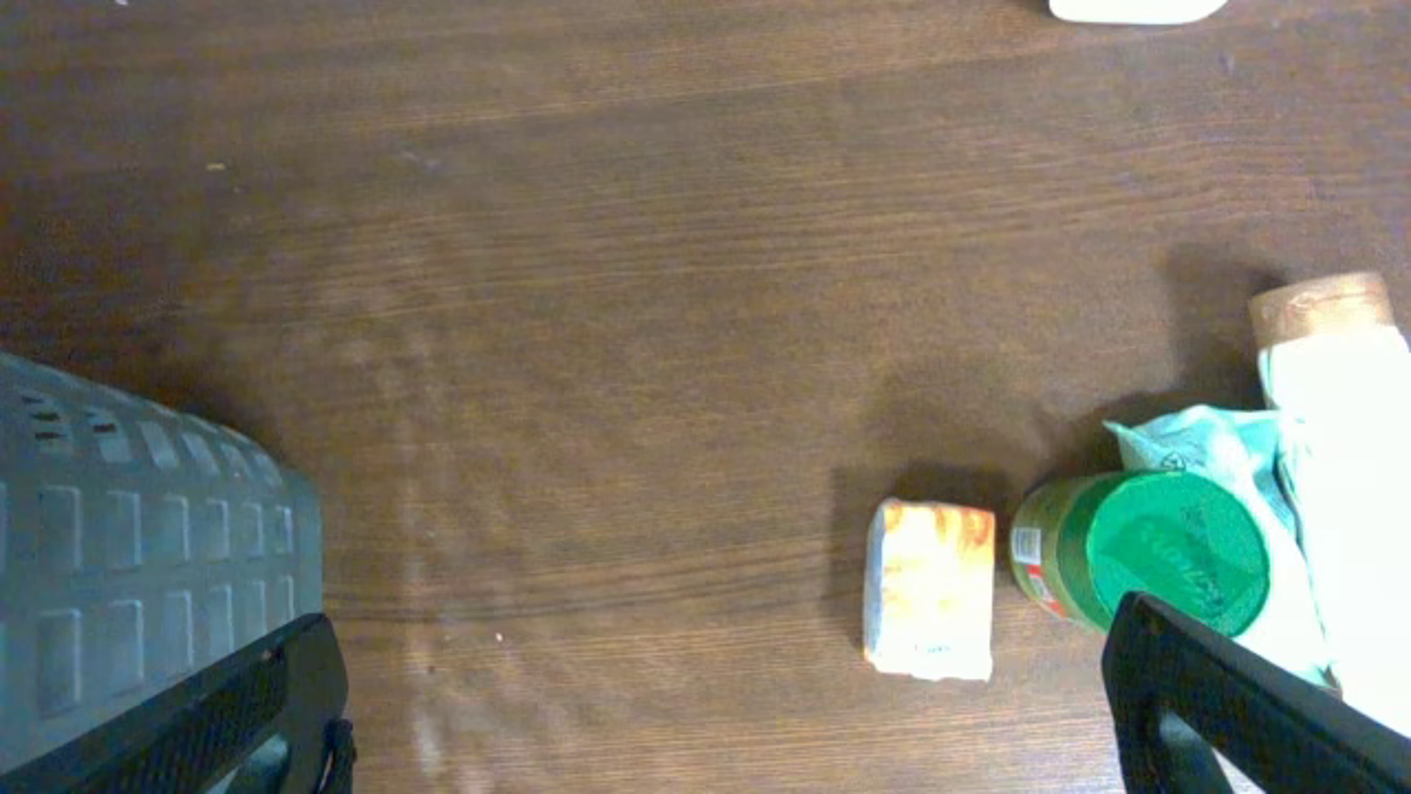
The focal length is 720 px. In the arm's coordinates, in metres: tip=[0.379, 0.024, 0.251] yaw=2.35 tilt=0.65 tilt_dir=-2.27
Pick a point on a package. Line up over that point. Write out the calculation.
Package: at (929, 596)
Going straight down, the gripper lands at: (746, 569)
Offset right in the picture ~ 0.081 m
Offset up in the picture ~ -0.010 m
Picture right, in the arm's axes = (cos(yaw), sin(yaw)) = (cos(2.35), sin(2.35)) = (-0.703, 0.711)
Picture up, in the arm's axes = (-sin(yaw), cos(yaw)) = (-0.711, -0.703)
Move = offset right * picture right + offset up * picture up = 0.081 * (-0.703, 0.711) + (-0.010) * (-0.711, -0.703) = (-0.050, 0.065) m
New position = tip + move = (0.379, 0.024) + (-0.050, 0.065) = (0.329, 0.089) m
Length of the move = sqrt((-0.050)**2 + 0.065**2) = 0.082 m
Lined up before moving (within 0.02 m)? 0.082 >= 0.02, so no
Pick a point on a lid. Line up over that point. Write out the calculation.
Lid: at (1169, 543)
Going straight down, the gripper lands at: (746, 569)
Offset right in the picture ~ 0.159 m
Offset up in the picture ~ 0.013 m
Picture right, in the arm's axes = (cos(yaw), sin(yaw)) = (cos(2.35), sin(2.35)) = (-0.703, 0.711)
Picture up, in the arm's axes = (-sin(yaw), cos(yaw)) = (-0.711, -0.703)
Move = offset right * picture right + offset up * picture up = 0.159 * (-0.703, 0.711) + 0.013 * (-0.711, -0.703) = (-0.121, 0.104) m
New position = tip + move = (0.379, 0.024) + (-0.121, 0.104) = (0.258, 0.128) m
Length of the move = sqrt((-0.121)**2 + 0.104**2) = 0.160 m
Lined up before moving (within 0.02 m)? 0.160 >= 0.02, so no
